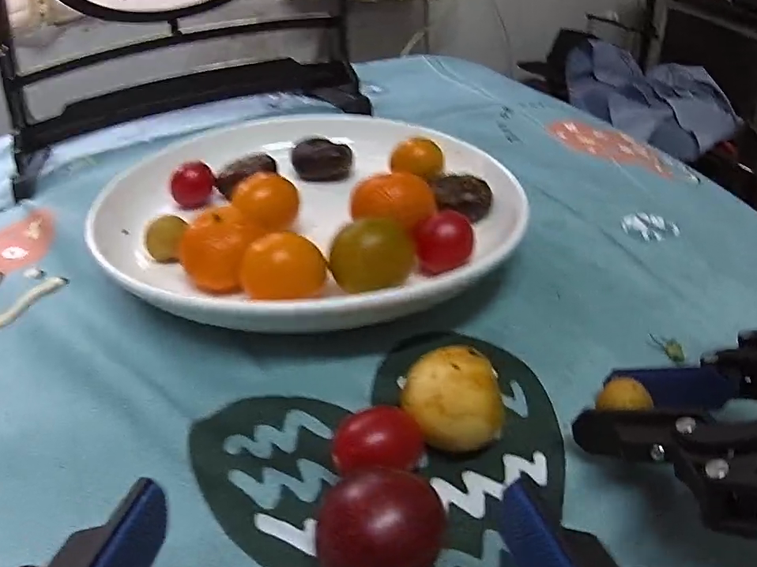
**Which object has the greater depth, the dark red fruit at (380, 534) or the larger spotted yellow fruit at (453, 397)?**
larger spotted yellow fruit

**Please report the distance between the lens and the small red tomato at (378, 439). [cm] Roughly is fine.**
16

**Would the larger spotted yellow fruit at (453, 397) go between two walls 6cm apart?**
Yes

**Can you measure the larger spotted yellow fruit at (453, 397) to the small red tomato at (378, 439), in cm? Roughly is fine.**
3

